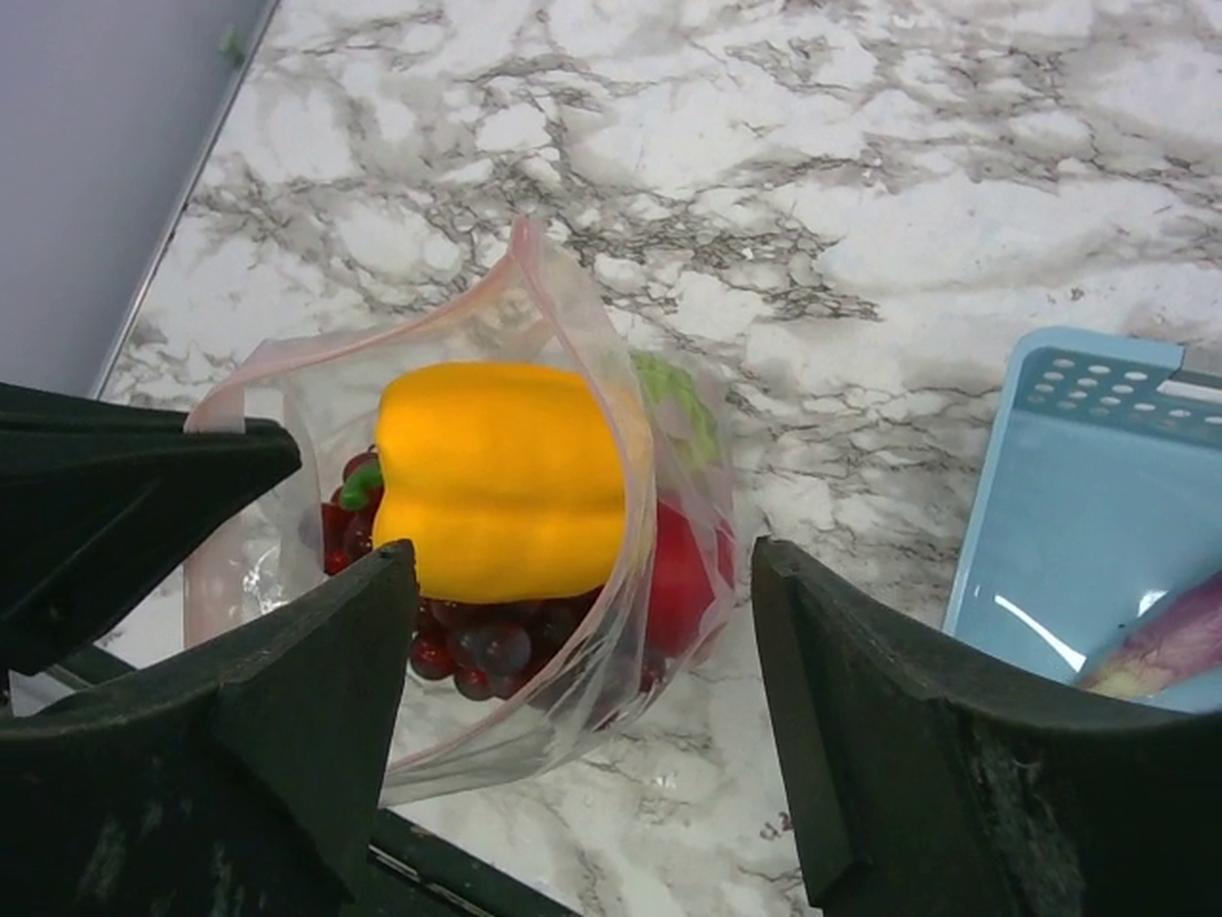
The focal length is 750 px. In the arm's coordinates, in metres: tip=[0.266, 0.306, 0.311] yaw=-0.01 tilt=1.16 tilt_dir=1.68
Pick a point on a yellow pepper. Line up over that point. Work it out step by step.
Yellow pepper: at (503, 472)
Going straight down, the gripper lands at: (753, 631)
Gap right in the picture ≈ -0.034 m
Gap up in the picture ≈ 0.030 m
Picture right, in the arm's axes = (cos(yaw), sin(yaw)) = (cos(-0.01), sin(-0.01)) = (1.000, -0.010)
Picture up, in the arm's axes = (-sin(yaw), cos(yaw)) = (0.010, 1.000)
Move = gap right × picture right + gap up × picture up = -0.034 × (1.000, -0.010) + 0.030 × (0.010, 1.000) = (-0.034, 0.030) m
New position = tip + move = (0.266, 0.306) + (-0.034, 0.030) = (0.232, 0.336) m
Length of the move = √((-0.034)² + 0.030²) = 0.045 m
Lined up already (within 0.02 m)? 0.045 ≥ 0.02, so no
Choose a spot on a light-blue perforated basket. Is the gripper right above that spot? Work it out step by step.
Light-blue perforated basket: at (1096, 514)
Going straight down, the gripper lands at: (753, 631)
Gap right in the picture ≈ 0.180 m
Gap up in the picture ≈ 0.053 m
Picture right, in the arm's axes = (cos(yaw), sin(yaw)) = (cos(-0.01), sin(-0.01)) = (1.000, -0.010)
Picture up, in the arm's axes = (-sin(yaw), cos(yaw)) = (0.010, 1.000)
Move = gap right × picture right + gap up × picture up = 0.180 × (1.000, -0.010) + 0.053 × (0.010, 1.000) = (0.181, 0.051) m
New position = tip + move = (0.266, 0.306) + (0.181, 0.051) = (0.447, 0.357) m
Length of the move = √(0.181² + 0.051²) = 0.188 m
Lined up (within 0.02 m)? 0.188 ≥ 0.02, so no
